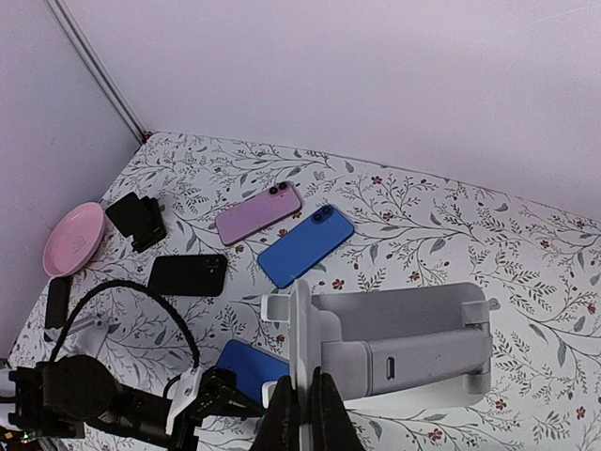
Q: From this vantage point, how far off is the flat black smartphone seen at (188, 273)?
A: ~19.6 inches
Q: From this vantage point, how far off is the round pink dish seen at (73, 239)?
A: ~24.1 inches
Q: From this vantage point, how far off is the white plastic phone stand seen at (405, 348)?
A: ~4.6 inches
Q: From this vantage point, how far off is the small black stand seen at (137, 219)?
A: ~20.6 inches
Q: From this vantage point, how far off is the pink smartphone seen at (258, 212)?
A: ~21.0 inches
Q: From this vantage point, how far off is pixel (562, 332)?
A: ~12.6 inches
